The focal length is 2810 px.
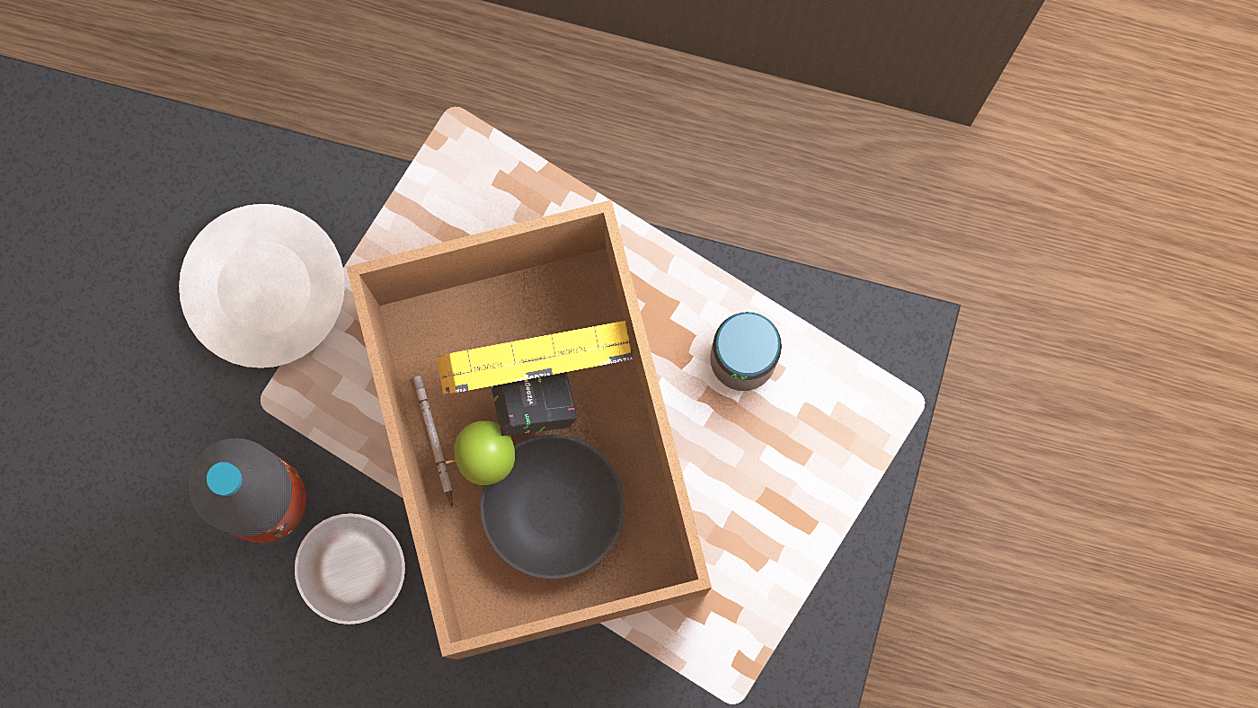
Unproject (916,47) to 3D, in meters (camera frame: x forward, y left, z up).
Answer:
(3.296, -0.337, 0.360)

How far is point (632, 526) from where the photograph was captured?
285.6 centimetres

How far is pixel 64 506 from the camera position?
9.391ft

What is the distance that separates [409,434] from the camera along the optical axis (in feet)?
9.274

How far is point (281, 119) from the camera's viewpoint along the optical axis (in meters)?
3.624

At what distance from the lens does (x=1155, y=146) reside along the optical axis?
3.618 metres

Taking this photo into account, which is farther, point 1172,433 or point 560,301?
point 1172,433

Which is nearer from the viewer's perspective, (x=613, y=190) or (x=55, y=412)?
(x=55, y=412)

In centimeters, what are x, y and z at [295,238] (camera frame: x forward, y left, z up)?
(288.5, 34.3, 11.9)

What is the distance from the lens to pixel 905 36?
3.260 metres

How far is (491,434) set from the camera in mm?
2767

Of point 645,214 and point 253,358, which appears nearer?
point 253,358

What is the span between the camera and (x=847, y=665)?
9.323ft

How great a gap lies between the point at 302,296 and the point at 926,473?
1.011 meters

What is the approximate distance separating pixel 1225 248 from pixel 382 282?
1.321 m

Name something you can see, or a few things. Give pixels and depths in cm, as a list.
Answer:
- bottle (249, 491): 258.8 cm
- pen (433, 438): 285.8 cm

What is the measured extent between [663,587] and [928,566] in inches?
30.93

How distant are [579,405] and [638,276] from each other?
14.7 centimetres
